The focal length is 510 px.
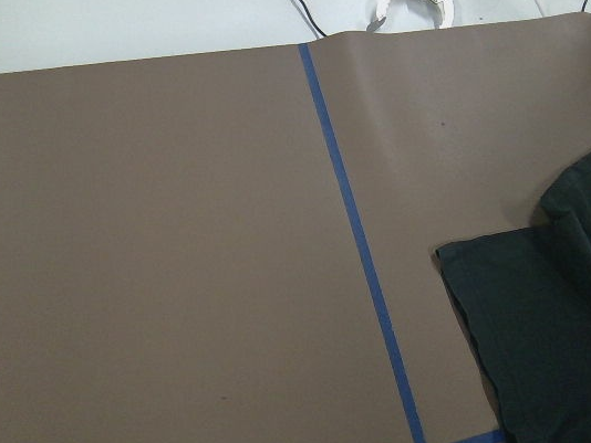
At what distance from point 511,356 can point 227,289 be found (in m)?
0.248

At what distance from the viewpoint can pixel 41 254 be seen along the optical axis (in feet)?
1.352

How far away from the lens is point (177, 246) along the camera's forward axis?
1.419ft

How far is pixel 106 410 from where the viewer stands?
38.1cm

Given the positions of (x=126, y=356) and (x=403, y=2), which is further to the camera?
(x=403, y=2)

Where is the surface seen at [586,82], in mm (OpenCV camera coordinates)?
(321, -154, 570)

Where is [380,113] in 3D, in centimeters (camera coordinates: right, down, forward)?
(8.4, -10.8, 51.2)

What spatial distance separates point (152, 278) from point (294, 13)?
428 millimetres

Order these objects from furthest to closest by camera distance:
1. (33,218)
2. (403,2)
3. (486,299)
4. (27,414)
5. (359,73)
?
(403,2) → (359,73) → (486,299) → (33,218) → (27,414)

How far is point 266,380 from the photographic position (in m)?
0.407

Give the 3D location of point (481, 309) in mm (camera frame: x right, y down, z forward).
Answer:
(163, 77, 455)

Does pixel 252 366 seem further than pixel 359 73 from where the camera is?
No

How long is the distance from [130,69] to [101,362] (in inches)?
10.61

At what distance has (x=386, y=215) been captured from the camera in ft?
1.556

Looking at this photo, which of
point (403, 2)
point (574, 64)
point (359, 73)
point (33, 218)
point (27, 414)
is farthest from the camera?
point (403, 2)

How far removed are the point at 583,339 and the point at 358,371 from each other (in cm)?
20.8

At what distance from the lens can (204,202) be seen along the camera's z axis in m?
0.450

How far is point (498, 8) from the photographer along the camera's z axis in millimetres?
735

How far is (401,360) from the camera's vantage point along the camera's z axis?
16.93 inches

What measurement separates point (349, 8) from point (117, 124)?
1.268 ft

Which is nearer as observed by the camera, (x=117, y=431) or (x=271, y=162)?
(x=117, y=431)

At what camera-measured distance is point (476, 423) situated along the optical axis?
0.422 m

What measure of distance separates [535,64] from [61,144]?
1.625 feet
